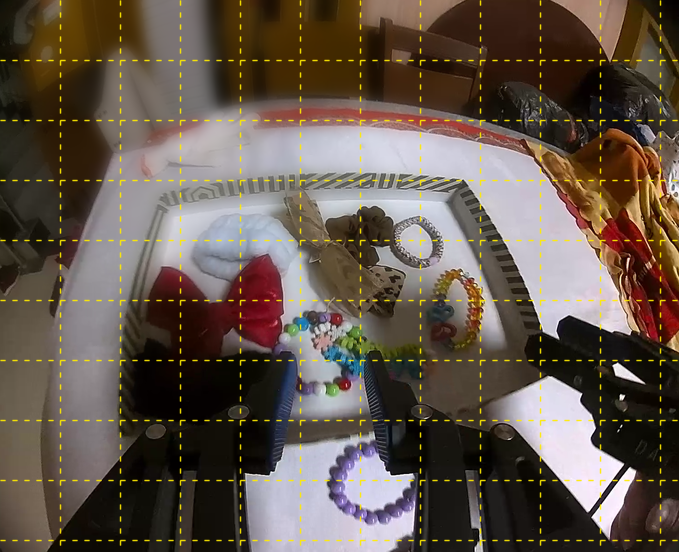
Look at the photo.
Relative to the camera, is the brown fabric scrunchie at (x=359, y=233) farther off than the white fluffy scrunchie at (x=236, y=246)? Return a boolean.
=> True
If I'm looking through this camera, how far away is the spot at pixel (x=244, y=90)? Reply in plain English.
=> The spot at pixel (x=244, y=90) appears at a camera distance of 77.1 cm.
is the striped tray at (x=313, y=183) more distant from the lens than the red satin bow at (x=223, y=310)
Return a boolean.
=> True
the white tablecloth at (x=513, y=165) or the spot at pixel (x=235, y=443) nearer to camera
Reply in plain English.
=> Between the white tablecloth at (x=513, y=165) and the spot at pixel (x=235, y=443), the one that comes first in depth is the spot at pixel (x=235, y=443).
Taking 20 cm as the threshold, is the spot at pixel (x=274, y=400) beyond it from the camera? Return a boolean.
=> False
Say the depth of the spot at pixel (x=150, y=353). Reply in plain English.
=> The distance between the lens and the spot at pixel (x=150, y=353) is 15.5 cm.
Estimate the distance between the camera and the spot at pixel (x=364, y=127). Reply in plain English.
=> The camera is separated from the spot at pixel (x=364, y=127) by 39.5 cm.
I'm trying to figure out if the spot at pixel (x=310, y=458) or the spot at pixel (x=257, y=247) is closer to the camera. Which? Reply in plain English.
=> Of the spot at pixel (x=257, y=247) and the spot at pixel (x=310, y=458), the one nearer the lens is the spot at pixel (x=310, y=458).
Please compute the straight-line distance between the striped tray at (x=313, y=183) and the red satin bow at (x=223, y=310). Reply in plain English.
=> The distance separating the striped tray at (x=313, y=183) and the red satin bow at (x=223, y=310) is roughly 15.0 cm.
